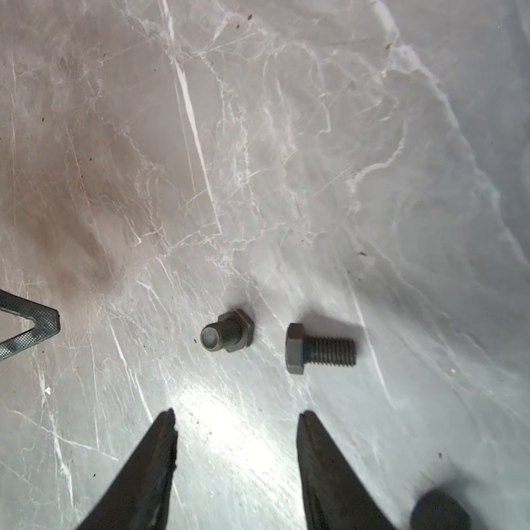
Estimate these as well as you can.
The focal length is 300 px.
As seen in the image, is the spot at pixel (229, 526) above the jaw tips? no
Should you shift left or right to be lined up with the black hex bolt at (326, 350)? right
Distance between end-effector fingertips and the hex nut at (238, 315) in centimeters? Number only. 8.4
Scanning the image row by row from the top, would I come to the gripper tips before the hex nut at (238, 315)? no
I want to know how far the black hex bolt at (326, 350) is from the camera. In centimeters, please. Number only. 14.8
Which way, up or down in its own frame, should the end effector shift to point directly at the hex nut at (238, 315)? down
